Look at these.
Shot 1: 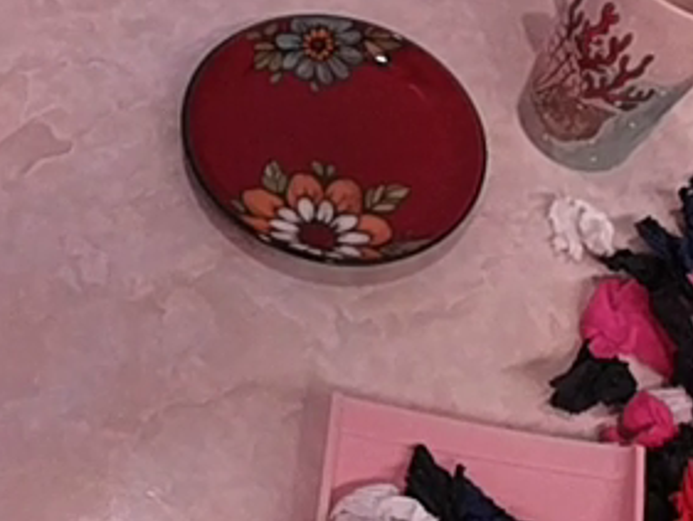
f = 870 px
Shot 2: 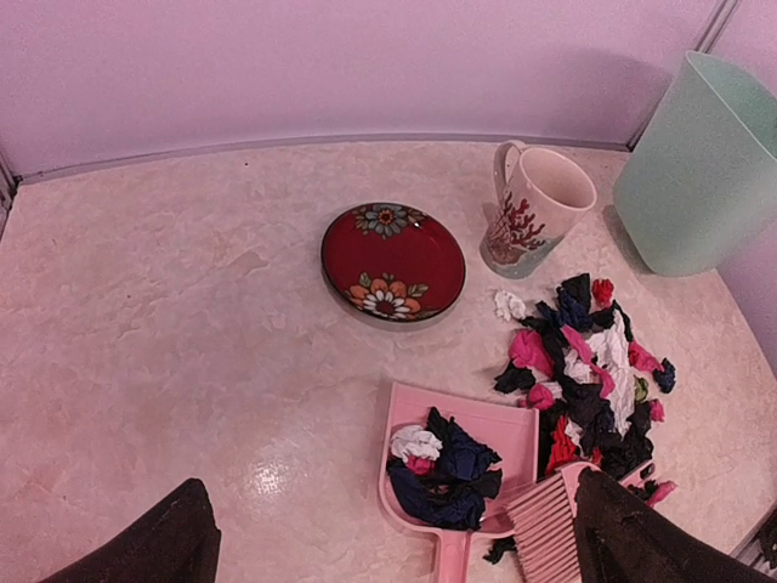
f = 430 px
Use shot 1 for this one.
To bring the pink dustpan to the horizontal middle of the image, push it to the left.
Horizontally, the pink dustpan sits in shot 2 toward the right.
